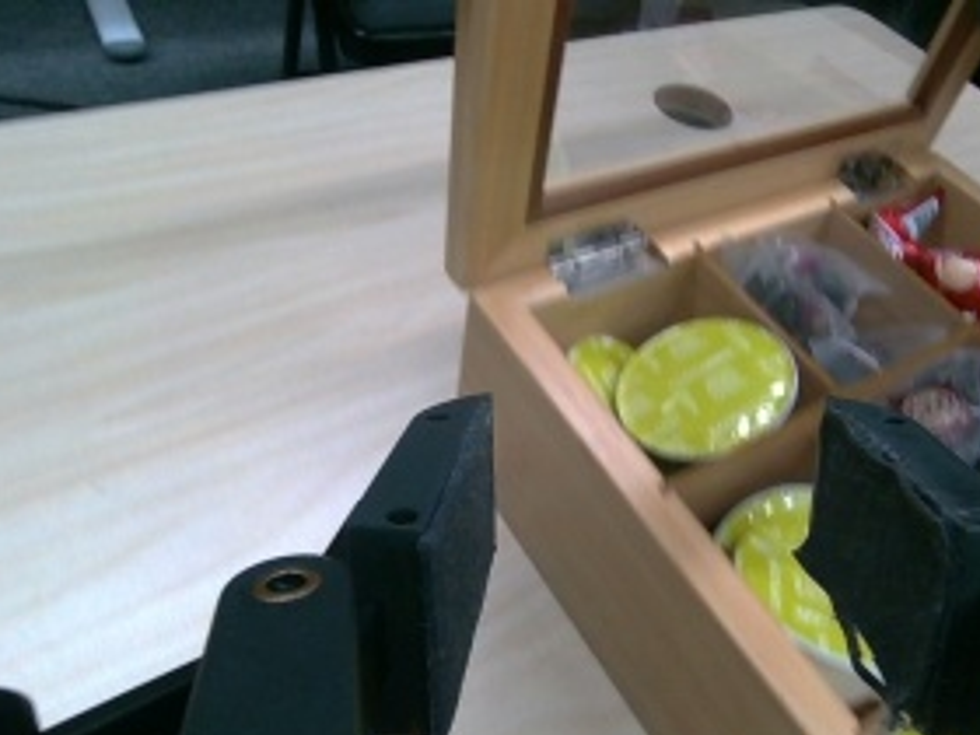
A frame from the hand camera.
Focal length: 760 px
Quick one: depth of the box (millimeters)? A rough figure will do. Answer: 193 mm
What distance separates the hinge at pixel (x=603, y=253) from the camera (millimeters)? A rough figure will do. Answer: 239 mm
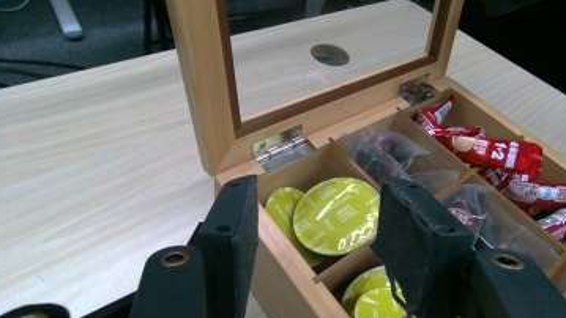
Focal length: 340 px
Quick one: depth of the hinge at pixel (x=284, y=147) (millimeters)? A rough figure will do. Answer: 215 mm
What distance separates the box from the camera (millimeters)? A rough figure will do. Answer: 447 mm
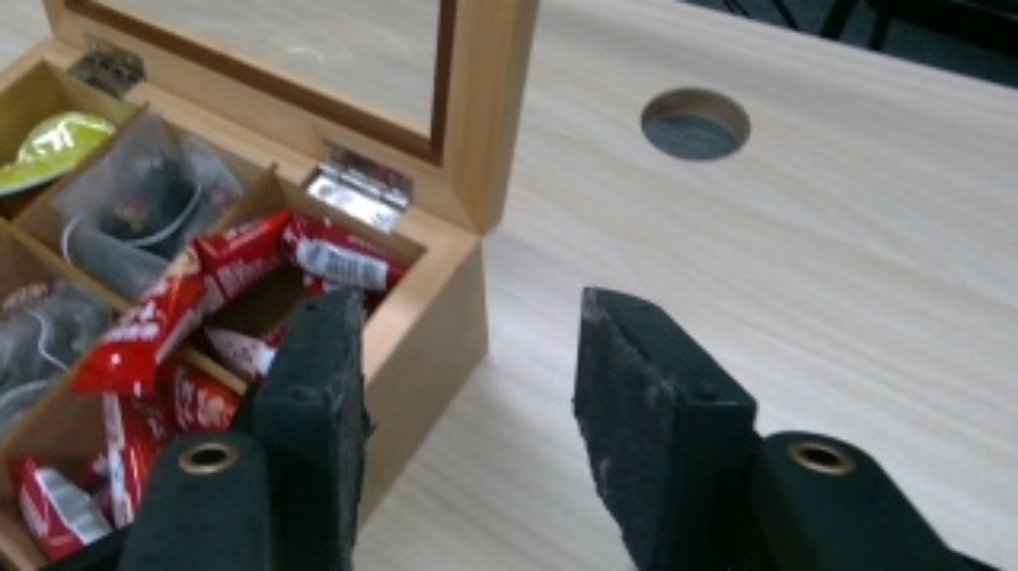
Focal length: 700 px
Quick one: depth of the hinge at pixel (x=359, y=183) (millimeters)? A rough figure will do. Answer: 237 mm
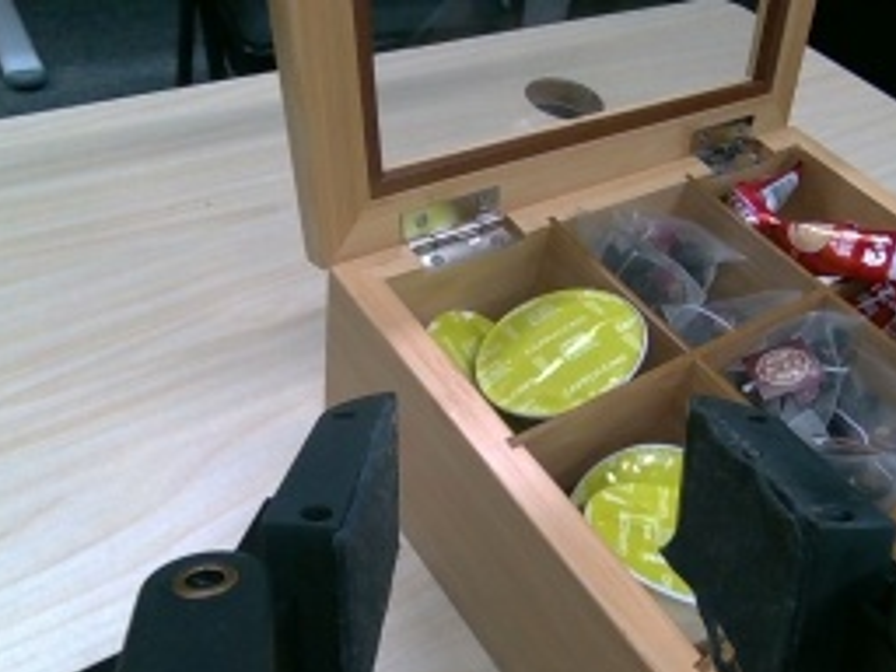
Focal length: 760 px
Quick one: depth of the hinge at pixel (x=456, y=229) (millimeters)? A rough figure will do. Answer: 248 mm
